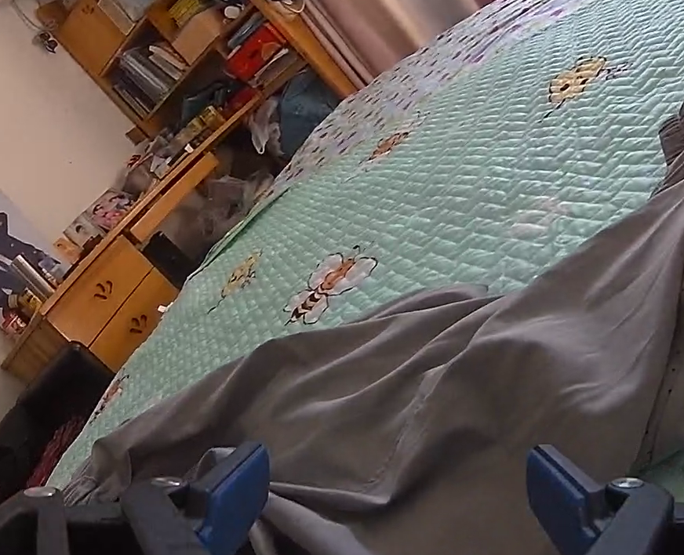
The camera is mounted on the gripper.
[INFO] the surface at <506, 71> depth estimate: 77 centimeters
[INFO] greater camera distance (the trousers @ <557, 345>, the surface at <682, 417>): the trousers @ <557, 345>
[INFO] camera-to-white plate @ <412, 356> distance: not in this picture
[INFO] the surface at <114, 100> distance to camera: 273 centimeters
